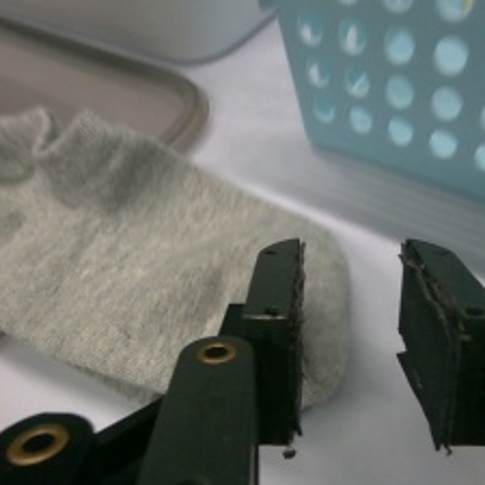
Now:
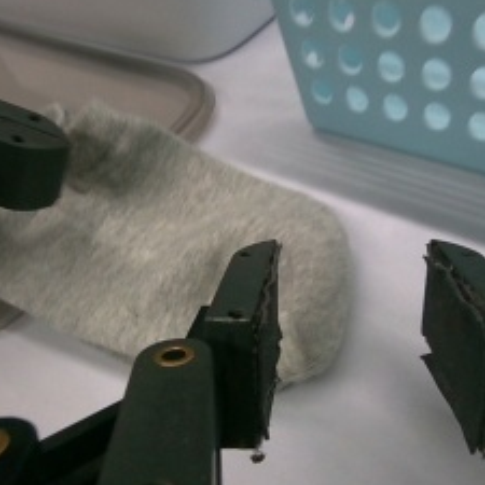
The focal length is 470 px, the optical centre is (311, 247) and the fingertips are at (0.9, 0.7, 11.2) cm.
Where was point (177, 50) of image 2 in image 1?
[170, 49]
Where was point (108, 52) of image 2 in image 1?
[95, 46]
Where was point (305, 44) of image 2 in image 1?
[309, 61]
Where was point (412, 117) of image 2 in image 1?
[417, 143]
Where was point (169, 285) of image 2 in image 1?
[164, 305]
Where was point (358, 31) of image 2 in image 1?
[368, 54]
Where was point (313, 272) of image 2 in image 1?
[323, 291]
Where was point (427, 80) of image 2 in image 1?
[436, 109]
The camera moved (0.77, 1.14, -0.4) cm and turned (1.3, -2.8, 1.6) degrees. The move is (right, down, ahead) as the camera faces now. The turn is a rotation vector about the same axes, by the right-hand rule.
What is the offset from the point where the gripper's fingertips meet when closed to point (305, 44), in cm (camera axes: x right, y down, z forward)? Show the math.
Match in image 1: (309, 61)
Lens distortion: small
Corrected for the turn = (309, 61) rotated by (-1.3, 2.8, -1.6) degrees = (327, 73)
Parallax in y = 73 − 44 = 29 px
Pixels from centre = 73 − 247 = -174 px
Depth = (focal length × move down − pixels from centre × move ahead) ÷ parallax = (470 × 1.14 − (-174) × (-0.4)) ÷ 29 = (535.8 − 69.6) ÷ 29 = 466.2 ÷ 29 = 16.1 cm
Right of the camera = (x − centre x) × depth ÷ focal length = (305 − 311) × 16.1 ÷ 470 = -0.2 cm
Down from the camera = (y − centre y) × depth ÷ focal length = (44 − 247) × 16.1 ÷ 470 = -7.0 cm
From the fingertips = (right, down, depth) − fingertips = (-0.2, -7.0, 16.1) − (0.9, 0.7, 11.2) = (-1.1, -7.7, 4.9) cm
Is that point where the fingertips would close? no
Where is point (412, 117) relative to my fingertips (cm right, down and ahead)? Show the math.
Match in image 1: (417, 143)
Lens distortion: small
Corrected for the turn = (417, 143) rotated by (-1.3, 2.8, -1.6) degrees = (438, 150)
Parallax in y = 150 − 117 = 33 px
Pixels from centre = 150 − 247 = -97 px
Depth = (focal length × move down − pixels from centre × move ahead) ÷ parallax = (470 × 1.14 − (-97) × (-0.4)) ÷ 33 = (535.8 − 38.8) ÷ 33 = 497 ÷ 33 = 15.1 cm
Right of the camera = (x − centre x) × depth ÷ focal length = (412 − 311) × 15.1 ÷ 470 = 3.2 cm
Down from the camera = (y − centre y) × depth ÷ focal length = (117 − 247) × 15.1 ÷ 470 = -4.2 cm
From the fingertips = (right, down, depth) − fingertips = (3.2, -4.2, 15.1) − (0.9, 0.7, 11.2) = (2.3, -4.9, 3.9) cm
Is that point where the fingertips would close? no
